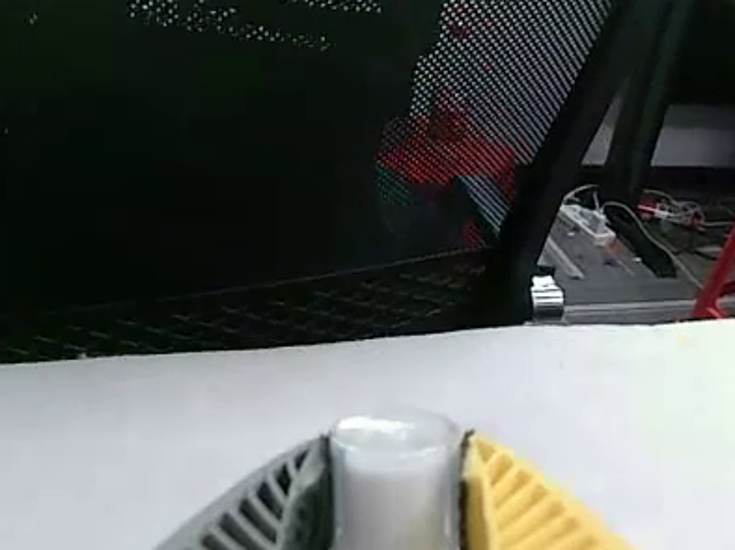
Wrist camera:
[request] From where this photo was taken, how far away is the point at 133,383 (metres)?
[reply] 0.39 metres
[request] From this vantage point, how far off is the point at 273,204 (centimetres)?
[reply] 53 centimetres
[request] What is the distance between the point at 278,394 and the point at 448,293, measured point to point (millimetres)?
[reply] 283 millimetres
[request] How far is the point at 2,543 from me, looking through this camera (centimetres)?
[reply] 31 centimetres
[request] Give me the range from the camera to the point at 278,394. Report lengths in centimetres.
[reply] 39 centimetres
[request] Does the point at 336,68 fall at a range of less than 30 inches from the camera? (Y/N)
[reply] Y
